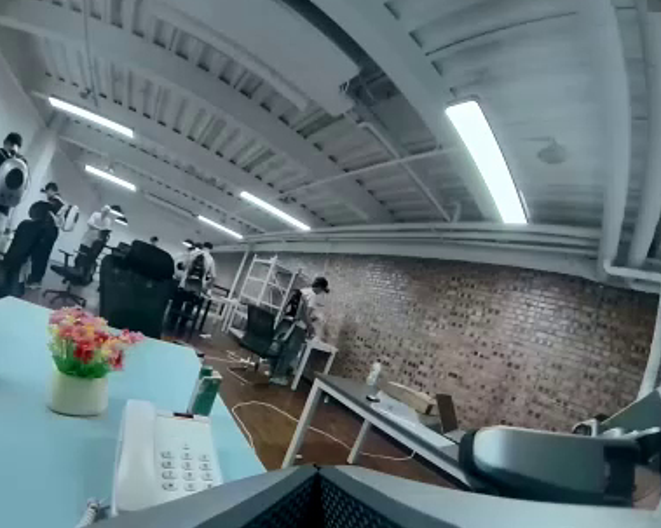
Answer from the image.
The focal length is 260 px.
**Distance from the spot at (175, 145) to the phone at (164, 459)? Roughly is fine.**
The phone at (164, 459) and the spot at (175, 145) sit about 496 centimeters from each other.

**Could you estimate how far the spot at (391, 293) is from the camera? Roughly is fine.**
Along the camera's viewing axis, the spot at (391, 293) is 387 centimeters out.

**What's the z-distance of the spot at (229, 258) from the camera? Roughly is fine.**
The range from the camera to the spot at (229, 258) is 599 centimeters.

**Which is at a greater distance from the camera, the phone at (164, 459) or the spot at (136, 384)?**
Of the phone at (164, 459) and the spot at (136, 384), the one farther from the camera is the spot at (136, 384).

